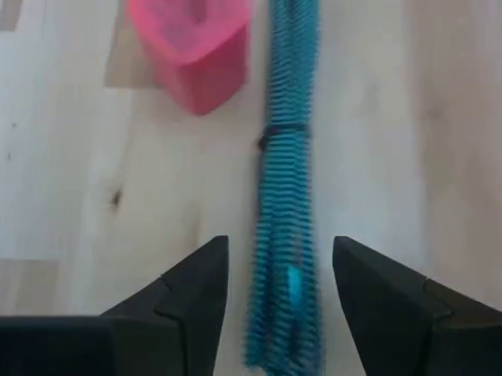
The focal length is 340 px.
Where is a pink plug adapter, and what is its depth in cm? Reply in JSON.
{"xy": [191, 30], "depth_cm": 10.9}
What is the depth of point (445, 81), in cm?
14.9
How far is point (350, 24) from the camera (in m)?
0.156
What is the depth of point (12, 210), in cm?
13.2
